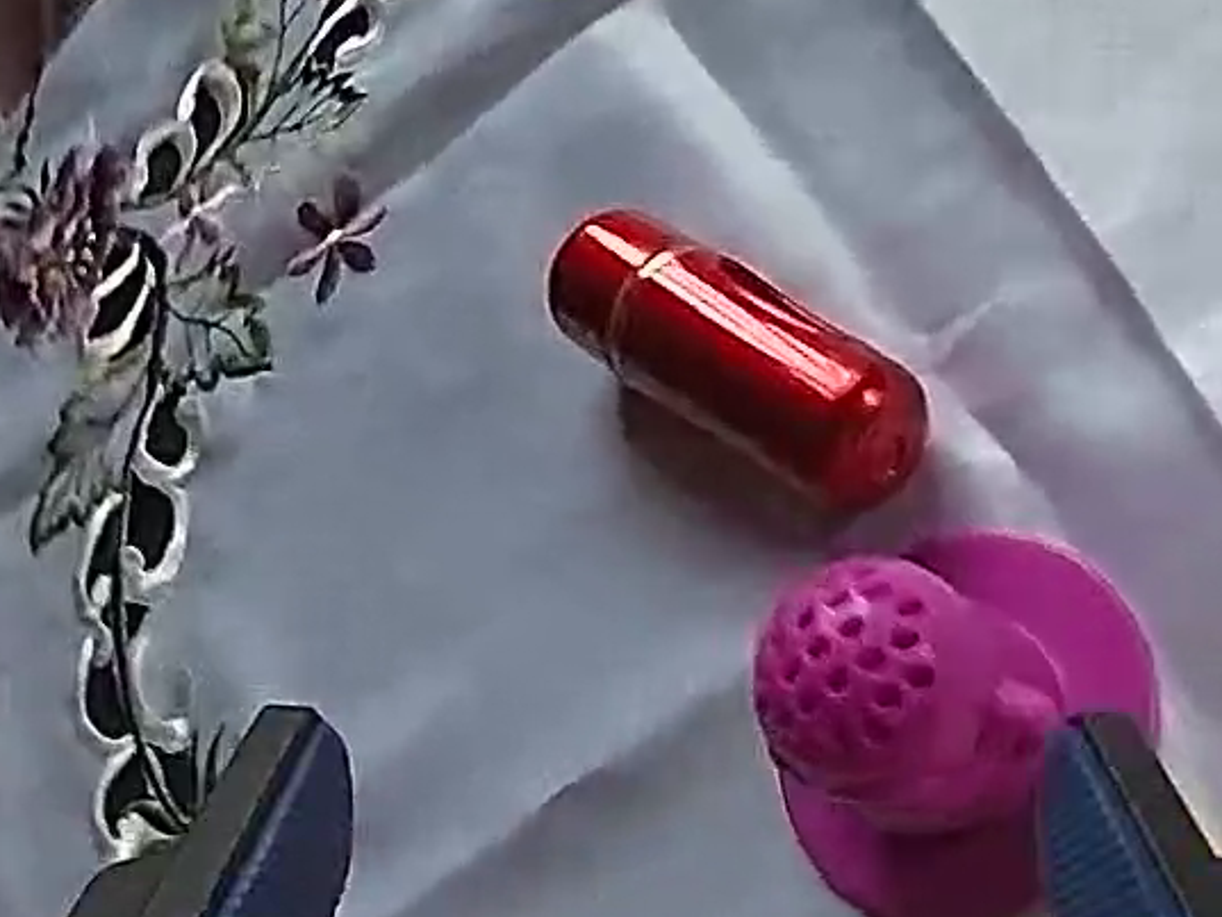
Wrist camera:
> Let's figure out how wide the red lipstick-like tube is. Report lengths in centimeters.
2.5 cm.
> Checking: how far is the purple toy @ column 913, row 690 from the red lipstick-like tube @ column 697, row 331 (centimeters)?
7.8 cm.
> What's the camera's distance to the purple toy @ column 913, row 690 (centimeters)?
15.5 cm.
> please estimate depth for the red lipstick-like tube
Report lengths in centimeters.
21.6 cm.
